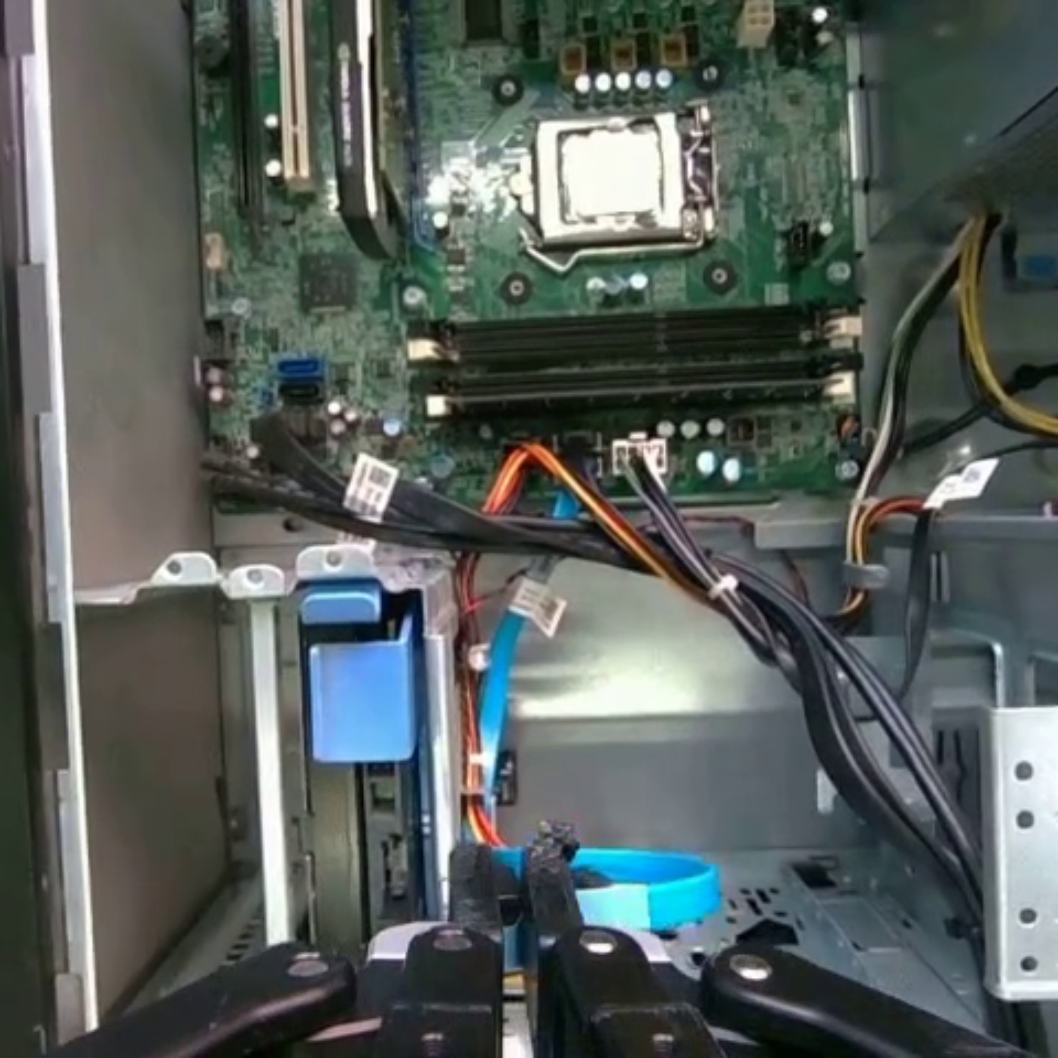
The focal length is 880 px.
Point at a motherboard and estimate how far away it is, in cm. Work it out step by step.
Position in the image: (503, 221)
Edges: (201, 251), (854, 251)
Size in the image = 854 - 201 = 653 px
Actual size ≈ 24.4 cm
Depth = focal length × actual size / size in the image = 880 × 24.4 / 653 = 32.9 cm
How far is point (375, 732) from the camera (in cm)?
19.3
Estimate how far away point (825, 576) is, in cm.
33.1
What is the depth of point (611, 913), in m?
0.159
